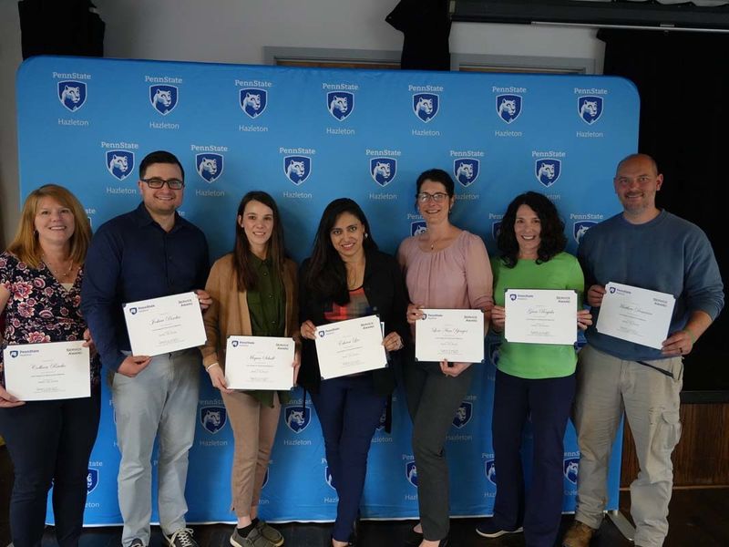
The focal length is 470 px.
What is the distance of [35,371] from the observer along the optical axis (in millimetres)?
1863

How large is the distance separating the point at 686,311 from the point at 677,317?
69 mm

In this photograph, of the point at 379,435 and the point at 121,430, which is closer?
the point at 121,430

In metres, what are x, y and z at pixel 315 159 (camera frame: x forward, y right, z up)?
(2.50, -0.26, 0.61)

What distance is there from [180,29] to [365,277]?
261 cm

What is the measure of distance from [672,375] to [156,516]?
272 centimetres

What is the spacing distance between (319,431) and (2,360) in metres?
1.51

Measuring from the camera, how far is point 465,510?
2680mm

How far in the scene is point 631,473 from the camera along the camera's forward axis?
301cm

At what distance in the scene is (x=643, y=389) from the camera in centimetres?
219

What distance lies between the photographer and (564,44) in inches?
142

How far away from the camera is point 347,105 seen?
2.50 meters

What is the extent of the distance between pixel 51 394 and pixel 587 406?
94.7 inches

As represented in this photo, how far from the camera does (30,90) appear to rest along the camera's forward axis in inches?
93.0

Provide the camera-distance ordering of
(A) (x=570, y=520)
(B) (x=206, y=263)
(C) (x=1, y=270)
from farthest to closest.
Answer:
(A) (x=570, y=520), (B) (x=206, y=263), (C) (x=1, y=270)

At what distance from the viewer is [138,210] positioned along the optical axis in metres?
2.06

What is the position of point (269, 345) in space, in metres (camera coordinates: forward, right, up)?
(2.05, -0.42, -0.32)

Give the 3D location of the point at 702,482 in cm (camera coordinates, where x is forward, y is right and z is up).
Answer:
(304, 219, -135)

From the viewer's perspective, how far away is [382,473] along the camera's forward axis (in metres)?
2.64

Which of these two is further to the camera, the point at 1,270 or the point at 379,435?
the point at 379,435

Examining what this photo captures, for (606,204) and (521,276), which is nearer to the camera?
(521,276)

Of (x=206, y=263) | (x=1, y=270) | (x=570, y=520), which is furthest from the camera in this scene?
(x=570, y=520)

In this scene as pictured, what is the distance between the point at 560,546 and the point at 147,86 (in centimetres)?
322
